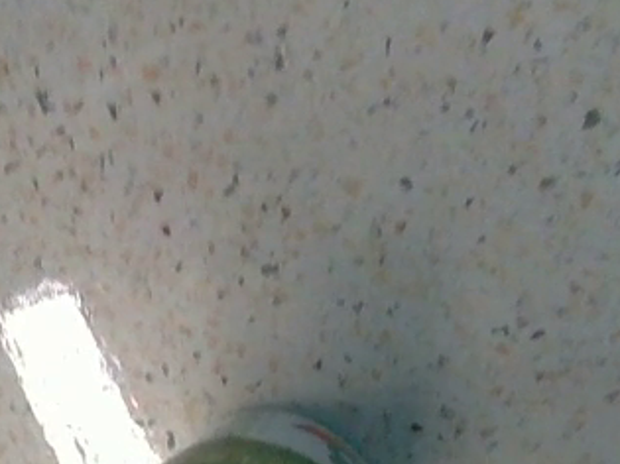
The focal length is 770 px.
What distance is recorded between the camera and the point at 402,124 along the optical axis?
17.2cm

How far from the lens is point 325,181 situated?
0.173 meters

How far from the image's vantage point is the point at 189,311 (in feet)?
0.567

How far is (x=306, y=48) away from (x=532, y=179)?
0.186 feet

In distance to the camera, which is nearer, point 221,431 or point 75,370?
point 221,431

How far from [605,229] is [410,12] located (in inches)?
2.43

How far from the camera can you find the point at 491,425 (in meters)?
0.166

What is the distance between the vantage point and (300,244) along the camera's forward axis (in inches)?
6.77

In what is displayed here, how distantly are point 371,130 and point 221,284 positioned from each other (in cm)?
4.7

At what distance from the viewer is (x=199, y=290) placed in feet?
0.568

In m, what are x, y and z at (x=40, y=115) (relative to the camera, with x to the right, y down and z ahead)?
(-0.065, -0.028, 0.179)

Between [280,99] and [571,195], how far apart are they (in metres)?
0.065

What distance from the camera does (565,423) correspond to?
0.165 meters

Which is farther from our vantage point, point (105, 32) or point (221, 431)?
point (105, 32)

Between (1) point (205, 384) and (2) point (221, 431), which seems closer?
(2) point (221, 431)

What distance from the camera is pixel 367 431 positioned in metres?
0.168

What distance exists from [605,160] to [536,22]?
0.107ft

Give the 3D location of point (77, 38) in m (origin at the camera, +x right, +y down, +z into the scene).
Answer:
(-0.055, -0.046, 0.180)

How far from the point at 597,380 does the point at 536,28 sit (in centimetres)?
7.5

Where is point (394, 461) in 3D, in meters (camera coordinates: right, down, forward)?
(0.018, 0.049, 0.167)

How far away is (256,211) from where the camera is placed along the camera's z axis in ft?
0.569
